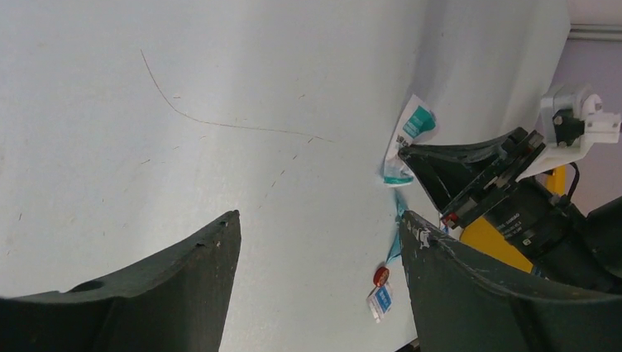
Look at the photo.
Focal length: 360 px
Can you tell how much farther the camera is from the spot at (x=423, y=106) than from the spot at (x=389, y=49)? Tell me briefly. It's 77 mm farther away.
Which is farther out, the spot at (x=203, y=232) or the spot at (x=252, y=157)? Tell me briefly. I'd go with the spot at (x=252, y=157).
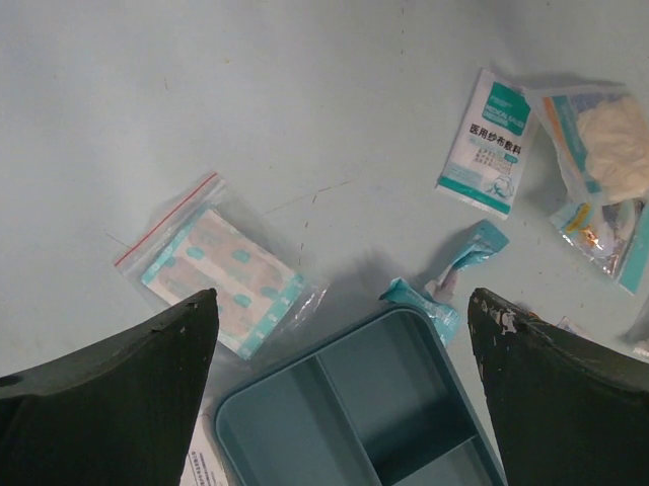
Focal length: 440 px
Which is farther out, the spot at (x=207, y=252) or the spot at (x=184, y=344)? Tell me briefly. I'd go with the spot at (x=207, y=252).
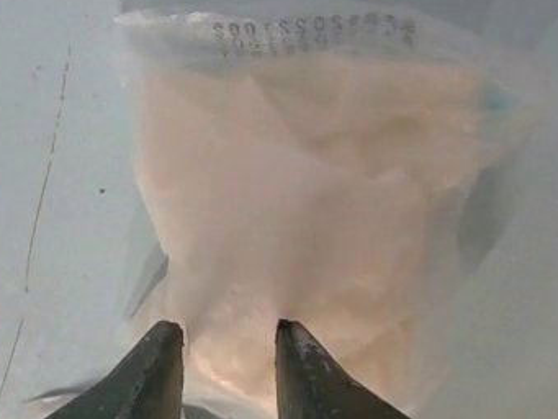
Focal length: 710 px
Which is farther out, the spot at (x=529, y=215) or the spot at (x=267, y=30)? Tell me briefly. I'd go with the spot at (x=529, y=215).
